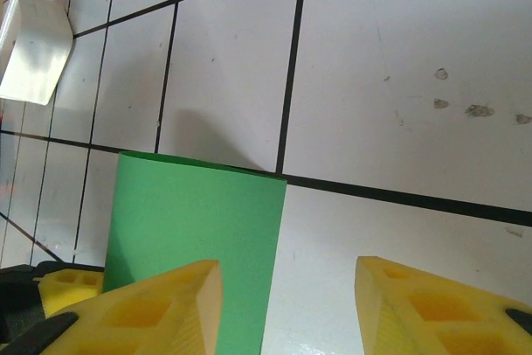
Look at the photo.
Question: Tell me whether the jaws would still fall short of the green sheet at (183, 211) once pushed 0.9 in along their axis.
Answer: yes

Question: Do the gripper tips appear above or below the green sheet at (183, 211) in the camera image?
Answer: below

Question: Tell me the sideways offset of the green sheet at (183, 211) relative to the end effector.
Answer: left by 1.7 in

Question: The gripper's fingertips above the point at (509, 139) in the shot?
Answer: no

